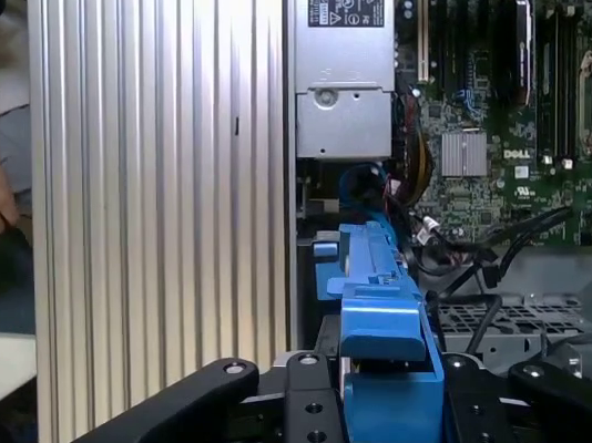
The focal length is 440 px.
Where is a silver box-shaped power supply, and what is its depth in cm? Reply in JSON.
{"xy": [344, 38], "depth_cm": 28.6}
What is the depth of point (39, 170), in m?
0.46
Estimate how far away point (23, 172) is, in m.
0.60
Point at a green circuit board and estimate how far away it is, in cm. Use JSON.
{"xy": [519, 187], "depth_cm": 43.6}
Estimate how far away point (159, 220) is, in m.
0.46
